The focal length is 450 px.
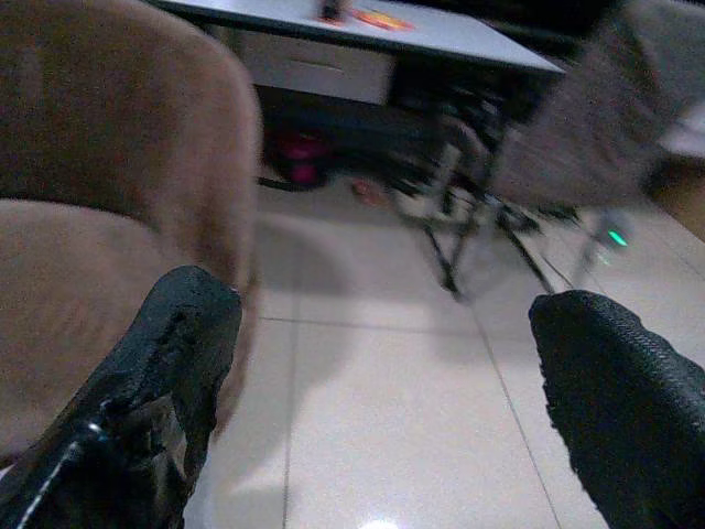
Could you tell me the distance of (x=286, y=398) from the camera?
0.996m

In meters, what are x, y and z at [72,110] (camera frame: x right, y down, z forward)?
(-0.472, -0.256, 0.747)

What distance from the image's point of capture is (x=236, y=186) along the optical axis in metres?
0.605

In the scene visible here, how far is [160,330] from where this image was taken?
0.069 meters

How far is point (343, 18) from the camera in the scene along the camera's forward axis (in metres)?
0.971

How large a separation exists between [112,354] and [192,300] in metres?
0.017

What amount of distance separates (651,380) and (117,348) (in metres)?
0.080

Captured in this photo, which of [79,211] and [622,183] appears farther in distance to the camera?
[622,183]

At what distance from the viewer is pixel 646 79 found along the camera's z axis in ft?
2.907

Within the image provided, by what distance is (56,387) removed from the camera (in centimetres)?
51.4

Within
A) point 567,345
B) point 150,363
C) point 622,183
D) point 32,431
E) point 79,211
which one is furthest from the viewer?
point 622,183

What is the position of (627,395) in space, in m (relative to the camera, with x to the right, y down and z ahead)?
(0.044, 0.021, 0.071)

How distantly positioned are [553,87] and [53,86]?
3.103 ft

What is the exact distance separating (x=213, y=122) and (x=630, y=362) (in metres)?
0.649

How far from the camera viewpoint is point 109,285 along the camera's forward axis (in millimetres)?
645

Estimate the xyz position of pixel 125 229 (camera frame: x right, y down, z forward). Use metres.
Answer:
(-0.403, -0.058, 0.788)

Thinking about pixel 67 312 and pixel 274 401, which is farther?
pixel 274 401

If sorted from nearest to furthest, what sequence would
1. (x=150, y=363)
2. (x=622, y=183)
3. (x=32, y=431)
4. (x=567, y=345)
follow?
(x=150, y=363)
(x=567, y=345)
(x=32, y=431)
(x=622, y=183)

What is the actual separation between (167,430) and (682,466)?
0.071 m

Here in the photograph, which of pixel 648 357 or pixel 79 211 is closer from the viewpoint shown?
pixel 648 357

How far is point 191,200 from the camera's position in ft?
2.048

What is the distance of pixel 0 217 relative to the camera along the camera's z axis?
737mm

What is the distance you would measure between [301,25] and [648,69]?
27.14 inches
